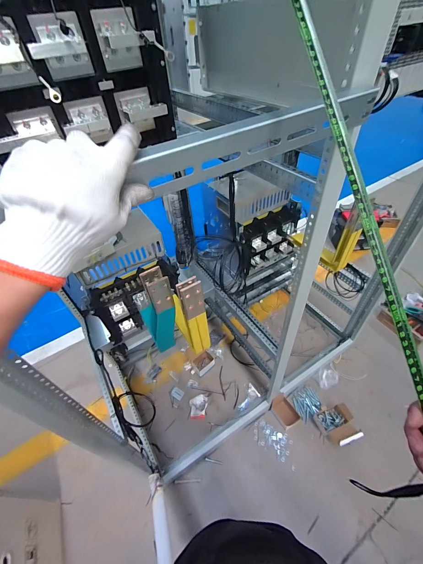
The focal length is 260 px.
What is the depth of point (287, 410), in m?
1.387
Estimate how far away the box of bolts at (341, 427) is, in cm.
133.5
